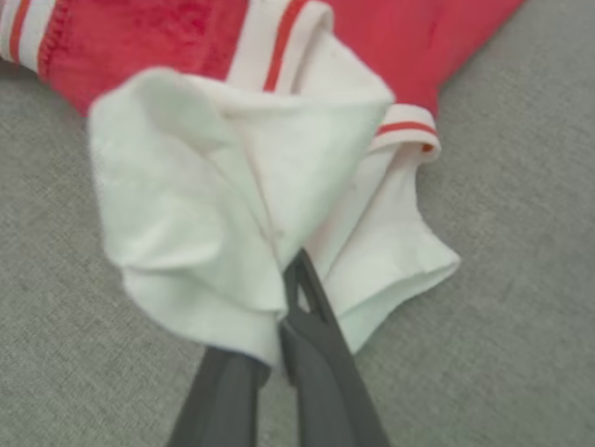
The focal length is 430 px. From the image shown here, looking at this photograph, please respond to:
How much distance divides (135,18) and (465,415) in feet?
0.601

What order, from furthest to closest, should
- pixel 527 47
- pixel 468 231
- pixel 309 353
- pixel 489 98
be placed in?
pixel 527 47
pixel 489 98
pixel 468 231
pixel 309 353

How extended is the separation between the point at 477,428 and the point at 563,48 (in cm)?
21.0

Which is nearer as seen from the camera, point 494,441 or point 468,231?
point 494,441

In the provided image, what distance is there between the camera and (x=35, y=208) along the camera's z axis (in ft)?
0.523

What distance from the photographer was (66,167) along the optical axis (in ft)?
0.548

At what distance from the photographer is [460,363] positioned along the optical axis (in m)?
0.154

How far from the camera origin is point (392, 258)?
0.142 m

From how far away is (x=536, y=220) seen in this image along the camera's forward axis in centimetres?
18.3

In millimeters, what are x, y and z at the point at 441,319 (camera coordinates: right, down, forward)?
(52, 35, 159)

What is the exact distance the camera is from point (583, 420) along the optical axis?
5.94 inches

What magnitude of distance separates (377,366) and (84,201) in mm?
126

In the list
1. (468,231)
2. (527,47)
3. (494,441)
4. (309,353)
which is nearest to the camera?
(309,353)

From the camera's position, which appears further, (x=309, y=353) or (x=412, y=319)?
(x=412, y=319)

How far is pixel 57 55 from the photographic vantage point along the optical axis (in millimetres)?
159

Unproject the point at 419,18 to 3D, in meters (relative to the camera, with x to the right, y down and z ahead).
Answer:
(0.056, -0.095, 0.203)

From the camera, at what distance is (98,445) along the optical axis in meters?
0.132

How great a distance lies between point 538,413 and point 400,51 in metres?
0.152

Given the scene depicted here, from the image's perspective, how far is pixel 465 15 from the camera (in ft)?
0.712

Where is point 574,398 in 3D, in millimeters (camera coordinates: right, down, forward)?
(98, 62, 154)

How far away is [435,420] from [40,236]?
15.6 centimetres

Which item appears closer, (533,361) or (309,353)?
(309,353)

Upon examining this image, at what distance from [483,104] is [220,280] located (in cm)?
18.0
